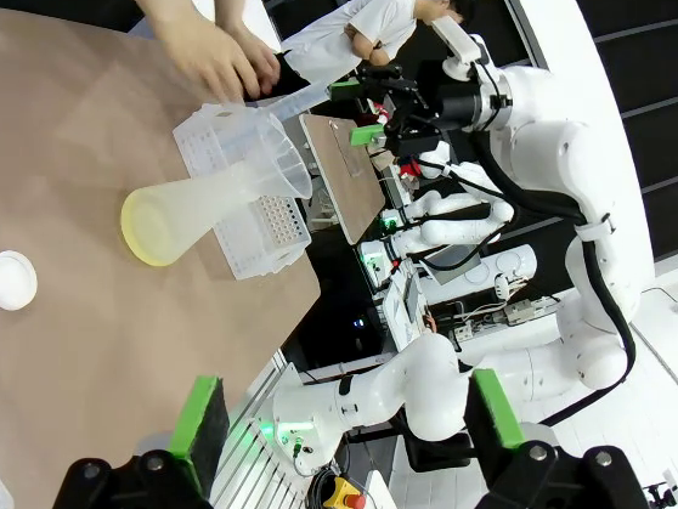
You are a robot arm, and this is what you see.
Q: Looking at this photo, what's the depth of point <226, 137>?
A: 0.70 m
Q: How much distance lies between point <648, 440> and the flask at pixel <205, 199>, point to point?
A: 2.94 m
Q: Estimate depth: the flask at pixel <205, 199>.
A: 0.48 m
